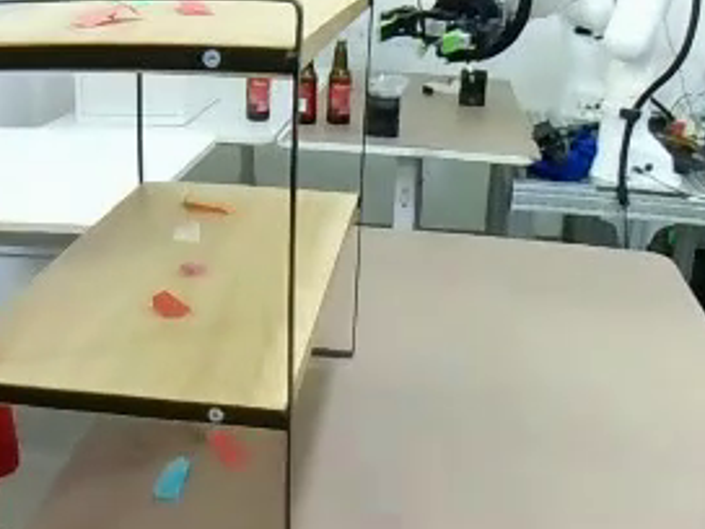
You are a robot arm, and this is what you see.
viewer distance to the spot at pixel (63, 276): 61 centimeters
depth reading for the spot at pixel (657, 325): 101 centimeters
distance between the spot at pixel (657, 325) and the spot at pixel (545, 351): 17 centimeters
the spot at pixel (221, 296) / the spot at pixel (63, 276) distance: 11 centimeters
